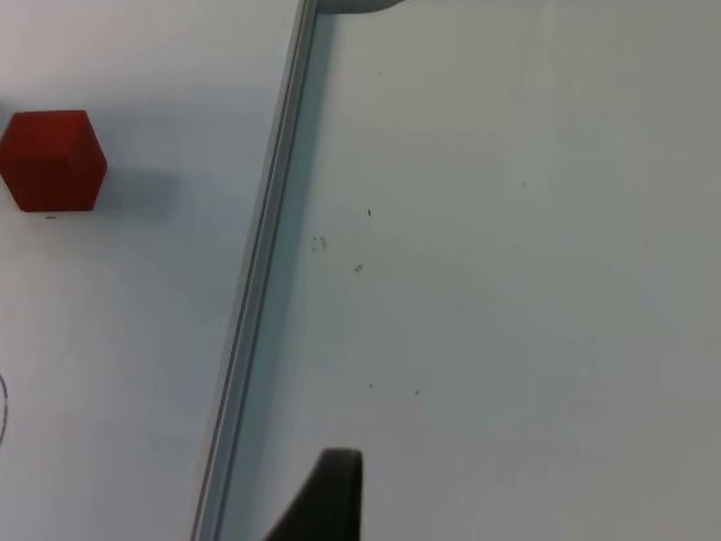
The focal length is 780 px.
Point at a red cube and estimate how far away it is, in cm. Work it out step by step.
Location: (50, 162)
Edge pixels: (50, 112), (50, 210)
Span in the image = 210 - 112 = 98 px
Physical span ~ 6.6 cm
Distance from the camera = focal length * physical span / span in the image = 780 * 6.6 / 98 = 52.5 cm
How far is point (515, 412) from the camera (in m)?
0.44
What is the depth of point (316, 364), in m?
0.47
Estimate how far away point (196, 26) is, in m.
0.69
